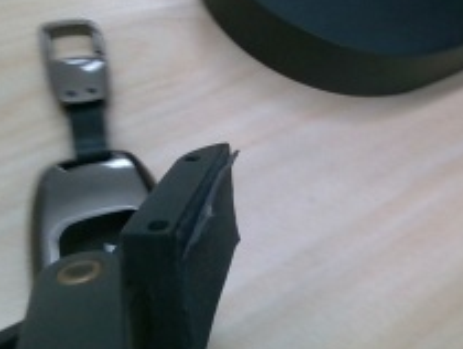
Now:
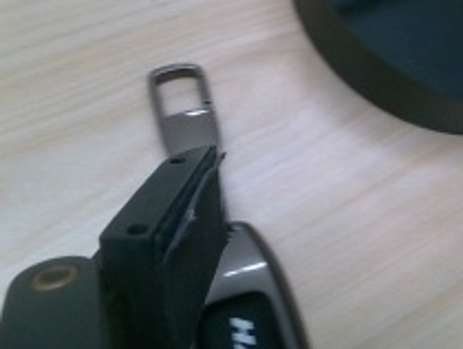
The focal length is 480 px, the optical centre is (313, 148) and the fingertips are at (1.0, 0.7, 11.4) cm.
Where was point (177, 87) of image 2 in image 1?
[70, 42]
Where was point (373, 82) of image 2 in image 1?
[274, 48]
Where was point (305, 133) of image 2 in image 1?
[199, 88]
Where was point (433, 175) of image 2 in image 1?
[325, 128]
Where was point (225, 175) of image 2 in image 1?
[118, 121]
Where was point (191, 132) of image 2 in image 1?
[81, 83]
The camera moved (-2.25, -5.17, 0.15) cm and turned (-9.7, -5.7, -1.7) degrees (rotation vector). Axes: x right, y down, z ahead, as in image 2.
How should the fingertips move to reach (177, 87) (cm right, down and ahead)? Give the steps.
Same point in image 1: (70, 42)
Lens distortion: small
With the camera's turn undone = (70, 42) rotated by (9.7, 5.7, 1.7) degrees = (121, -47)
Shift in y = -47 - 87 = -134 px
Pixels from centre = -47 - 148 = -195 px
Depth = (focal length × move down - pixels from centre × move ahead) / shift = (480 × (-5.17) - (-195) × 0.15) / (-134) = (-2481.6 - (-29.25)) / (-134) = -2452.35 / (-134) = 18.3 cm
Right of the camera = (x - centre x) × depth / focal length = (177 - 313) × 18.3 / 480 = -5.2 cm
Down from the camera = (y - centre y) × depth / focal length = (87 - 148) × 18.3 / 480 = -2.3 cm
From the fingertips = (right, down, depth) - fingertips = (-5.2, -2.3, 18.3) - (1.0, 0.7, 11.4) = (-6.2, -3.0, 6.9) cm
Would the fingertips close on that exact spot? no
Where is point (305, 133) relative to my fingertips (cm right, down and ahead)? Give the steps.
Same point in image 1: (199, 88)
Lens distortion: small
With the camera's turn undone = (199, 88) rotated by (9.7, 5.7, 1.7) degrees = (248, 2)
Shift in y = 2 - 133 = -131 px
Pixels from centre = 2 - 148 = -146 px
Depth = (focal length × move down - pixels from centre × move ahead) / shift = (480 × (-5.17) - (-146) × 0.15) / (-131) = (-2481.6 - (-21.9)) / (-131) = -2459.7 / (-131) = 18.8 cm
Right of the camera = (x - centre x) × depth / focal length = (305 - 313) × 18.8 / 480 = -0.3 cm
Down from the camera = (y - centre y) × depth / focal length = (133 - 148) × 18.8 / 480 = -0.6 cm
From the fingertips = (right, down, depth) - fingertips = (-0.3, -0.6, 18.8) - (1.0, 0.7, 11.4) = (-1.3, -1.3, 7.4) cm
Would the fingertips close on that exact spot? no
